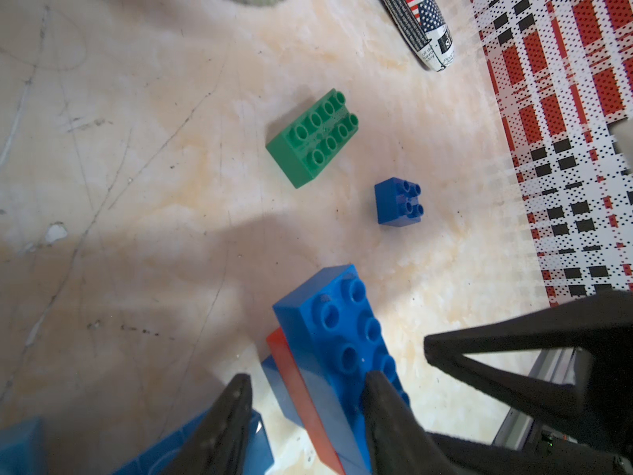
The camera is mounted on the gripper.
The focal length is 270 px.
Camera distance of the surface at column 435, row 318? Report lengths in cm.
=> 24.9
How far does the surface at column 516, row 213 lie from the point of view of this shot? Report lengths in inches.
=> 17.7
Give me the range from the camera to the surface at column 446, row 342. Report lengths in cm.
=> 13.3
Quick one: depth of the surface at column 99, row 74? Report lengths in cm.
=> 11.2
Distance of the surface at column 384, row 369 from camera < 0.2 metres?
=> Yes.
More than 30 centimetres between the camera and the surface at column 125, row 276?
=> No.
